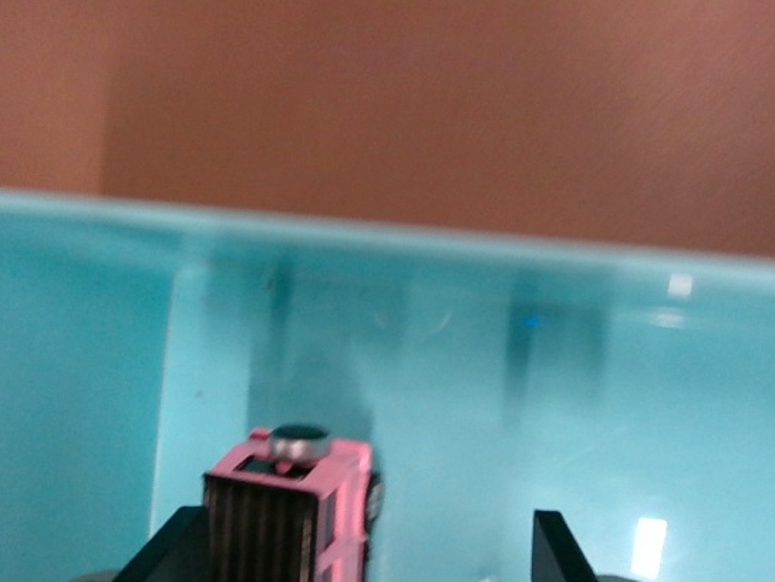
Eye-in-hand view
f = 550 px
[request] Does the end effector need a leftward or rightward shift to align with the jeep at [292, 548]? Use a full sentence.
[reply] In the photo, the jeep at [292, 548] is found to the left of the gripper.
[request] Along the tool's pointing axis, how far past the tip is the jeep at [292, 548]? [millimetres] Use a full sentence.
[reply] The forward offset of the jeep at [292, 548] from the gripper's fingertips along the gripper's pointing direction is 13 mm.
